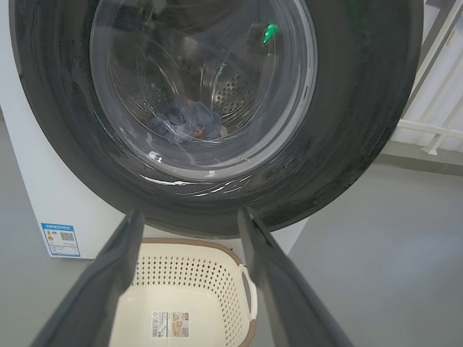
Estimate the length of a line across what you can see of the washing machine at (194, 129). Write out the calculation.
Real span ≈ 54.7 cm
Opposite edges: (7, 129), (393, 129)
Span in pixels = 393 − 7 = 386 px
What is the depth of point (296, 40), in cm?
32.6
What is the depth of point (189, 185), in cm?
42.3
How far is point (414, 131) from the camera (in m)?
1.381
